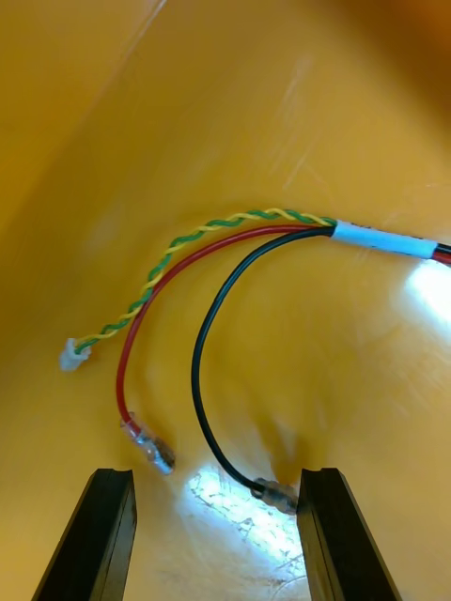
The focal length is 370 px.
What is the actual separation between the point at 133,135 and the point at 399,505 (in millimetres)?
129

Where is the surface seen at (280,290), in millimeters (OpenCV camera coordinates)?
(16, -2, 95)

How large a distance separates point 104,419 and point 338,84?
0.105 m

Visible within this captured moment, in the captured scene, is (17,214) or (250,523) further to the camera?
(250,523)

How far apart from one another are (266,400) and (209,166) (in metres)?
0.064

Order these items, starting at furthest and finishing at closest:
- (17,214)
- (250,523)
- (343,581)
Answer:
(250,523), (17,214), (343,581)

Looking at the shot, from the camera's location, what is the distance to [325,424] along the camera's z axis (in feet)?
0.345

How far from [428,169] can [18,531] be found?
16.2 cm

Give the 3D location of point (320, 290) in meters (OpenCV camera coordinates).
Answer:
(0.026, -0.002, 0.094)

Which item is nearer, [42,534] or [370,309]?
[370,309]

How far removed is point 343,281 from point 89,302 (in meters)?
0.066

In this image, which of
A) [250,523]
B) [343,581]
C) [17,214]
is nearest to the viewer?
[343,581]

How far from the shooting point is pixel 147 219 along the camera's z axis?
0.091 meters

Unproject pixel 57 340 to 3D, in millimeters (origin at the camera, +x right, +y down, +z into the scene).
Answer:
(-44, 11, 101)

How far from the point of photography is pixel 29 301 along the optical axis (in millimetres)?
98

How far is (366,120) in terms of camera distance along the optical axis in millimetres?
83

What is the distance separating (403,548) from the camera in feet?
0.382

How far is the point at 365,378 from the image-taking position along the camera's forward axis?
0.101m

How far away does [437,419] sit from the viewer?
10.3cm

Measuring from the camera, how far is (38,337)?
3.99 inches

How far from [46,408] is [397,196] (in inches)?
4.34

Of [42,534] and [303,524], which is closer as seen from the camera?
[303,524]

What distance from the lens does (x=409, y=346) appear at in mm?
97
